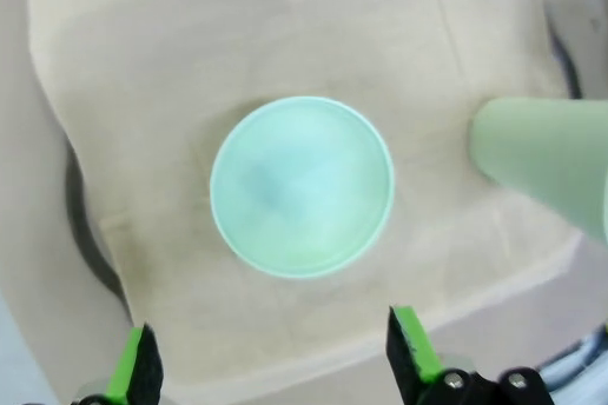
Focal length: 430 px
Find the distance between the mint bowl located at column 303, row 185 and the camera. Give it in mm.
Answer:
That's 296 millimetres.
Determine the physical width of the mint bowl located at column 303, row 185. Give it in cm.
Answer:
That'd be about 11.8 centimetres.
